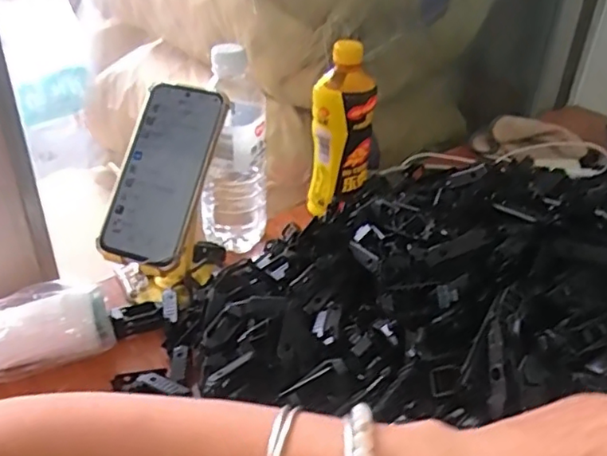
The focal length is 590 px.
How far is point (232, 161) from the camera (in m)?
0.572
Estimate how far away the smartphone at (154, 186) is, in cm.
52.9
